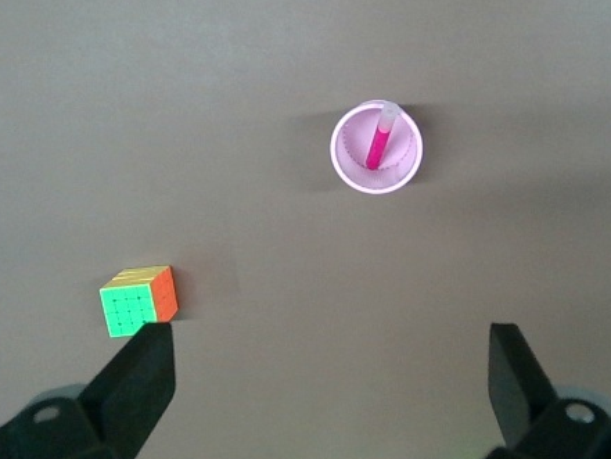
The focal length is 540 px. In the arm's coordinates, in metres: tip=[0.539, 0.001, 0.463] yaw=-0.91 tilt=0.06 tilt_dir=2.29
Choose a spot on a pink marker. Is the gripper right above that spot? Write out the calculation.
Pink marker: pixel (378, 140)
Going straight down, the gripper lands at: (379, 173)
Offset right in the picture ≈ 0.001 m
Offset up in the picture ≈ 0.037 m
Picture right, in the arm's axes = (cos(yaw), sin(yaw)) = (cos(-0.91), sin(-0.91)) = (0.614, -0.790)
Picture up, in the arm's axes = (-sin(yaw), cos(yaw)) = (0.790, 0.614)
Move = offset right · picture right + offset up · picture up = 0.001 · (0.614, -0.790) + 0.037 · (0.790, 0.614) = (0.030, 0.022) m
Target = tip + move = (0.539, 0.001) + (0.030, 0.022) = (0.569, 0.023) m
Distance to move = √(0.030² + 0.022²) = 0.037 m
Lined up (within 0.02 m)? 0.037 ≥ 0.02, so no
